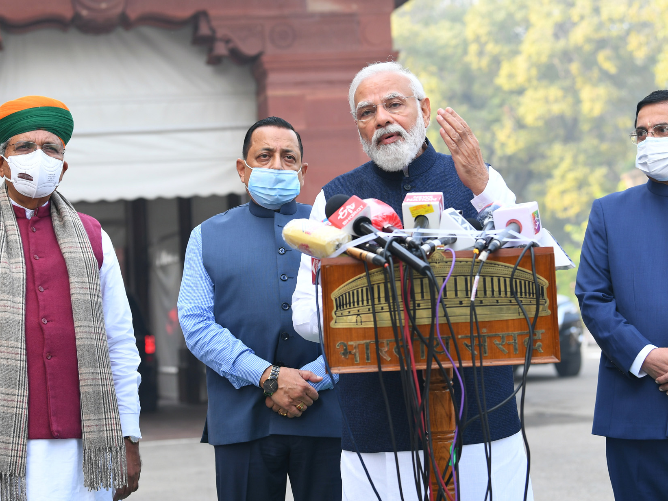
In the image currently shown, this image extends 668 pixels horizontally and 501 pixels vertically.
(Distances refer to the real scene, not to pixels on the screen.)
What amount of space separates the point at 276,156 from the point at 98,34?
6.15 metres

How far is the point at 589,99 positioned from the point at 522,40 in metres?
7.44

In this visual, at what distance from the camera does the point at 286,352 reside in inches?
149

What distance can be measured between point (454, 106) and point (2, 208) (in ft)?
127

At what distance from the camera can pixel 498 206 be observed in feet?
9.18

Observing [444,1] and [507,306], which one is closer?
[507,306]

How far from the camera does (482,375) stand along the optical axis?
231 cm

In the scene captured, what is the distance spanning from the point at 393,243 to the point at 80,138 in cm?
774

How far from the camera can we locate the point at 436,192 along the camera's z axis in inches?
102

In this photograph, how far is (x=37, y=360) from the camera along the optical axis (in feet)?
10.7

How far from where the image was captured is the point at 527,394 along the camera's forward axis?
498 inches

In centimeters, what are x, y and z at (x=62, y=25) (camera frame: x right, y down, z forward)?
(-269, -223, 923)

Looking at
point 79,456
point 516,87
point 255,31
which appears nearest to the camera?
point 79,456

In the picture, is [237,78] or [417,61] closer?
[237,78]

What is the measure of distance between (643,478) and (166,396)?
1196 cm

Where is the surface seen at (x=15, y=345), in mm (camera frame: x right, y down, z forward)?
(-1083, 323, 3171)

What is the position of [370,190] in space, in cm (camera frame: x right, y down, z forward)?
(13, -22, 340)

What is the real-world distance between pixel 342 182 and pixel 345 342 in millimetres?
1181

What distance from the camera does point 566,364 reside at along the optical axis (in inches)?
597

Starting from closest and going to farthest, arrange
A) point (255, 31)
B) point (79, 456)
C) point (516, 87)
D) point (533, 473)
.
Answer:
point (79, 456), point (533, 473), point (255, 31), point (516, 87)

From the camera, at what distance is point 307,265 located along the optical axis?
3.15m

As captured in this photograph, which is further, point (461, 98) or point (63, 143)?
point (461, 98)

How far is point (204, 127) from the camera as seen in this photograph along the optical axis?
9625 millimetres
